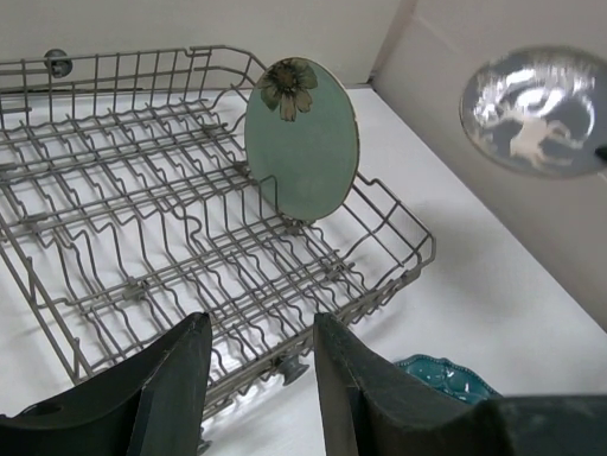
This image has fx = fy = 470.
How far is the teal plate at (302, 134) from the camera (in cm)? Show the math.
True size ≈ 19.3 cm
Edge pixels: (301, 58), (301, 220)
Size in the image = 220 − 58 = 162 px
Distance from the camera = focal length × true size ÷ size in the image = 470 × 19.3 ÷ 162 = 56.0 cm
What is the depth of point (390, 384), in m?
0.086
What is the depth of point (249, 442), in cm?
43.5
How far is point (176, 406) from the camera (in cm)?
9.8
